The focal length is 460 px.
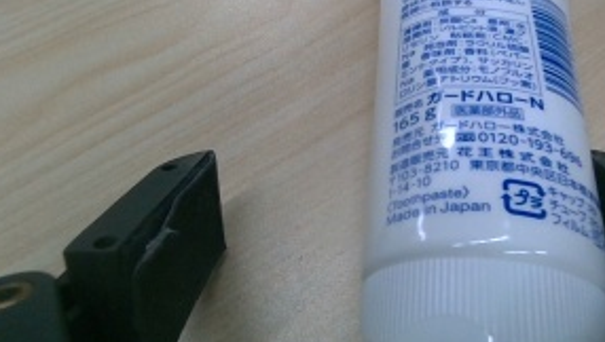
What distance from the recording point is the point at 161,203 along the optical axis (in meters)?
0.07

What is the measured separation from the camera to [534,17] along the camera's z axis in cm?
9.0

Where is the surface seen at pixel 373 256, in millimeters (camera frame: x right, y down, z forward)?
(12, 14, 74)

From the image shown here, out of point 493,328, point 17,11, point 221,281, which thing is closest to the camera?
point 493,328

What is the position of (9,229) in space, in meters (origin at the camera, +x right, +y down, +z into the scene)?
(-0.068, 0.013, 0.116)

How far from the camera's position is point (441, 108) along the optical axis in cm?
7.7

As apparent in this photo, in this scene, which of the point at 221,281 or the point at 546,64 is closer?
the point at 546,64

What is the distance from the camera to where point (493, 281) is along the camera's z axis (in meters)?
0.06

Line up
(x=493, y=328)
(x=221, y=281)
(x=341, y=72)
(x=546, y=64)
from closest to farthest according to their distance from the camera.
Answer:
(x=493, y=328)
(x=546, y=64)
(x=221, y=281)
(x=341, y=72)

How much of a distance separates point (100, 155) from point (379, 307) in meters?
0.09

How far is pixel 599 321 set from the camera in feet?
0.20

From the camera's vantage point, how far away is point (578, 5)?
0.428ft

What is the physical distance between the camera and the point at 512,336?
2.33 inches

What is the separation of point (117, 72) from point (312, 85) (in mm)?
55

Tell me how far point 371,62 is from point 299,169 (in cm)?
3.9

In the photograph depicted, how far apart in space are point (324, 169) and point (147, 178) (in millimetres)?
45

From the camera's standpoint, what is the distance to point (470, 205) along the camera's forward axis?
2.60 inches

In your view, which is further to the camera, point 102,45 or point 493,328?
point 102,45

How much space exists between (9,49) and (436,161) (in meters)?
0.13

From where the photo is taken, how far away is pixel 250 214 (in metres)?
0.11

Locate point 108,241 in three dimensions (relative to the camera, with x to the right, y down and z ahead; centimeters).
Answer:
(-2.6, 1.0, 6.7)

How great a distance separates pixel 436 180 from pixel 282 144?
5.6 centimetres
